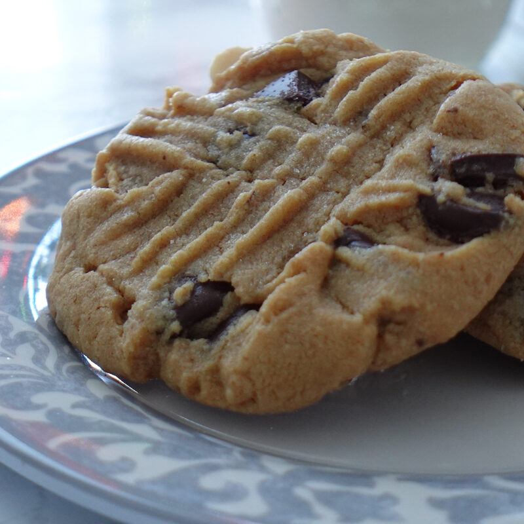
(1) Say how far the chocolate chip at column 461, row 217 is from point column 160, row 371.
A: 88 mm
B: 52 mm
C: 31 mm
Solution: B: 52 mm
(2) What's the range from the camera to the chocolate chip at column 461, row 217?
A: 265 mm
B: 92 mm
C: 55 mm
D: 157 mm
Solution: D: 157 mm
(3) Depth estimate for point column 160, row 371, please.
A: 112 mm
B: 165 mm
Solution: B: 165 mm
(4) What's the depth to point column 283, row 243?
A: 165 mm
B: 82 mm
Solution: A: 165 mm
